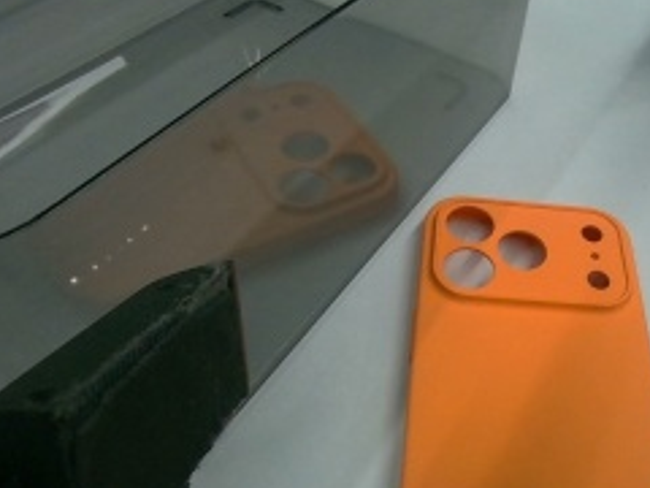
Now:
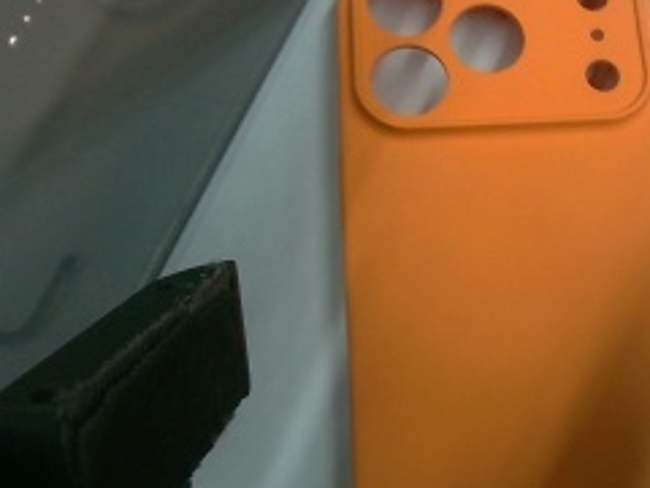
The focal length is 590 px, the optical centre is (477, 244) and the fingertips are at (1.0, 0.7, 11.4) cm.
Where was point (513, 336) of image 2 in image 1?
[532, 441]
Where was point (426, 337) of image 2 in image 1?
[466, 435]
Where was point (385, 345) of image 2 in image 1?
[435, 438]
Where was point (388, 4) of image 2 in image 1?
[458, 224]
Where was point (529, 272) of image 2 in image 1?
[545, 398]
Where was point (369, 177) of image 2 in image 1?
[435, 324]
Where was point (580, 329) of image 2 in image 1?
[582, 440]
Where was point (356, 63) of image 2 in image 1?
[434, 254]
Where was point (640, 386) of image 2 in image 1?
[626, 474]
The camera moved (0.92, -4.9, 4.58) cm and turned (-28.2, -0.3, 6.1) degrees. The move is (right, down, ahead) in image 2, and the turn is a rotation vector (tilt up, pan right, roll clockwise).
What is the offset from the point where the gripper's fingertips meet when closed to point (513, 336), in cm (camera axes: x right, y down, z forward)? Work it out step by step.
Match in image 1: (532, 441)
Lens distortion: small
Corrected for the turn = (532, 441) rotated by (28.2, 0.3, -6.1) degrees = (538, 136)
Disparity in y = 136 - 336 = -200 px
Pixels from centre = 136 - 244 = -108 px
Depth = (focal length * move down - pixels from centre * move ahead) / disparity = (590 * (-4.9) - (-108) * 4.58) / (-200) = (-2891 - (-494.64)) / (-200) = -2396.36 / (-200) = 12.0 cm
Right of the camera = (x - centre x) * depth / focal length = (513 - 477) * 12.0 / 590 = 0.7 cm
Down from the camera = (y - centre y) * depth / focal length = (336 - 244) * 12.0 / 590 = 1.9 cm
From the fingertips = (right, down, depth) - fingertips = (0.7, 1.9, 12.0) - (1.0, 0.7, 11.4) = (-0.3, 1.2, 0.6) cm
Between the fingers? maybe
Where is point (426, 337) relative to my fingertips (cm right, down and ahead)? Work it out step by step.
Match in image 1: (466, 435)
Lens distortion: small
Corrected for the turn = (466, 435) rotated by (28.2, 0.3, -6.1) degrees = (474, 138)
Disparity in y = 138 - 337 = -199 px
Pixels from centre = 138 - 244 = -106 px
Depth = (focal length * move down - pixels from centre * move ahead) / disparity = (590 * (-4.9) - (-106) * 4.58) / (-199) = (-2891 - (-485.48)) / (-199) = -2405.52 / (-199) = 12.1 cm
Right of the camera = (x - centre x) * depth / focal length = (426 - 477) * 12.1 / 590 = -1.0 cm
Down from the camera = (y - centre y) * depth / focal length = (337 - 244) * 12.1 / 590 = 1.9 cm
From the fingertips = (right, down, depth) - fingertips = (-1.0, 1.9, 12.1) - (1.0, 0.7, 11.4) = (-2.0, 1.2, 0.7) cm
Between the fingers? maybe
